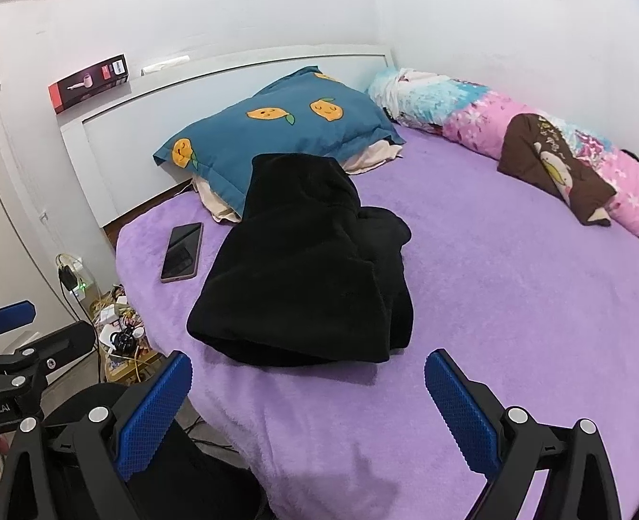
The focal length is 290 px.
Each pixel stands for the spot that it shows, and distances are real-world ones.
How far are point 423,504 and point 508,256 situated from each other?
16.06 inches

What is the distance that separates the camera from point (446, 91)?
92.7cm

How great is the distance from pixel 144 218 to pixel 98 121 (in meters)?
0.301

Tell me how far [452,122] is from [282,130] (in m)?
0.707

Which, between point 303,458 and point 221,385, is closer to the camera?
point 303,458

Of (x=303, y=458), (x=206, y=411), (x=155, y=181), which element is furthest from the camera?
(x=155, y=181)

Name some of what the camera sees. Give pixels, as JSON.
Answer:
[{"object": "red box", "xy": [89, 82]}]

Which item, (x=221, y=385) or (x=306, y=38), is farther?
(x=306, y=38)

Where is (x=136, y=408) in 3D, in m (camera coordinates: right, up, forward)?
(-0.052, -0.042, 0.064)

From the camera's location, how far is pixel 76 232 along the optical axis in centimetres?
61.8

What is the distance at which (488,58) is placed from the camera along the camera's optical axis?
0.938m

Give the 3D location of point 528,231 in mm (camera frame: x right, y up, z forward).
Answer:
(429, 63, 489)

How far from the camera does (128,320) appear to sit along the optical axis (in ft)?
2.091

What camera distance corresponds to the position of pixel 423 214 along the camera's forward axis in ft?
1.776

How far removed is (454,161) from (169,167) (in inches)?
32.19

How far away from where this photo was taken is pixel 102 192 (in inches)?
22.76

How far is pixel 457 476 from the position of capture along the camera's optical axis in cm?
18.9

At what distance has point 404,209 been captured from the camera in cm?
56.0
